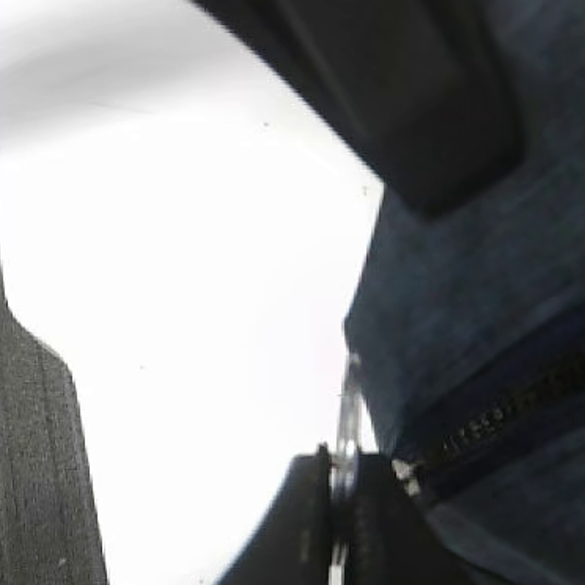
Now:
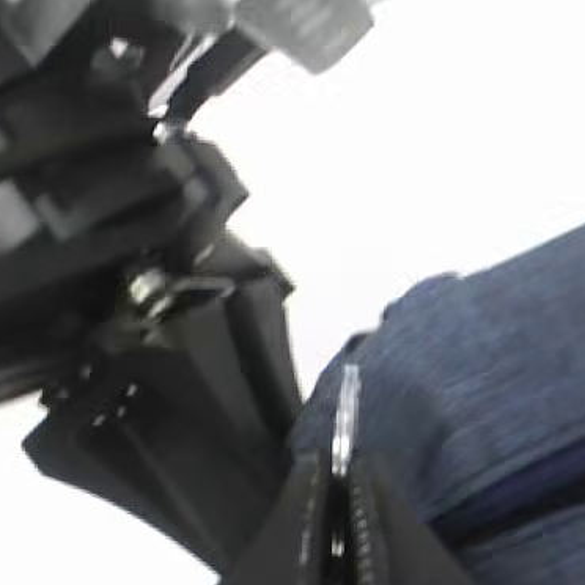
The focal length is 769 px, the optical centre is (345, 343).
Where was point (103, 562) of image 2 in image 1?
[150, 277]
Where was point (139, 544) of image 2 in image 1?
[190, 265]
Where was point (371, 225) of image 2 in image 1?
out of view
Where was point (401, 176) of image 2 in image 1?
out of view
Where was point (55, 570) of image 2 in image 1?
[99, 278]
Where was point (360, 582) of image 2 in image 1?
on the gripper
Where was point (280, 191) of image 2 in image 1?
out of view
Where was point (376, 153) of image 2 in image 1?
out of view
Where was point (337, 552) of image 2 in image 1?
on the gripper
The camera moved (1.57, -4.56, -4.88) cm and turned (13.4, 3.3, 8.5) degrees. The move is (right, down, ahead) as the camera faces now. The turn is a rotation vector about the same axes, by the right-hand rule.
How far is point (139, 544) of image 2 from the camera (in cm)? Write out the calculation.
In image 1: (190, 265)
Lens distortion: small
Without the rotation = (190, 265) rotated by (-13.4, -3.3, -8.5) degrees = (145, 473)
Disparity in y = 473 − 544 = -71 px
Pixels from centre = 473 − 343 = 130 px
Depth = (focal length × move down − pixels from centre × move ahead) ÷ disparity = (769 × (-4.56) − 130 × (-4.88)) ÷ (-71) = (-3506.64 − (-634.4)) ÷ (-71) = -2872.24 ÷ (-71) = 40.5 cm
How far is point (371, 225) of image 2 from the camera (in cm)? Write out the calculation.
In image 1: out of view, so can't triangulate
Depth by eye ≈ 54.6 cm
